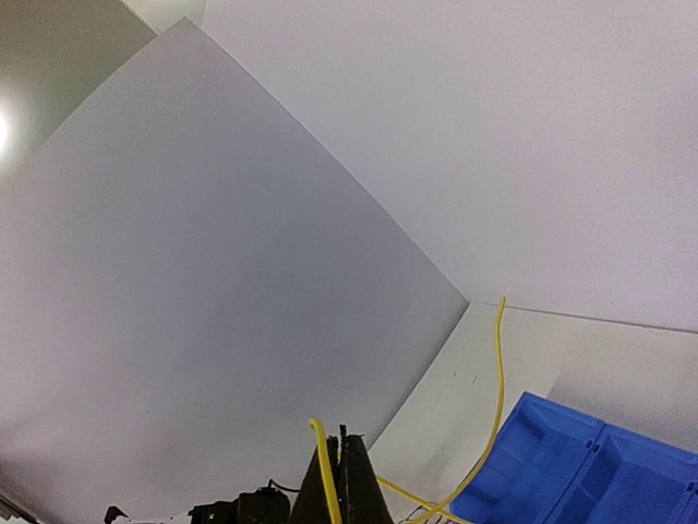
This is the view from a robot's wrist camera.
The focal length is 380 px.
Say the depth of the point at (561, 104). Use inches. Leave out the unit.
13.5

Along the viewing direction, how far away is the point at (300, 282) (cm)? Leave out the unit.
76.3

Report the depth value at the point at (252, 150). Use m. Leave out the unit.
0.716

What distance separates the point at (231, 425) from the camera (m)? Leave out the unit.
0.701

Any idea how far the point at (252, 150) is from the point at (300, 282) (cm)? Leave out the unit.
28.6

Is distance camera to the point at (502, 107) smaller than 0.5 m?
yes

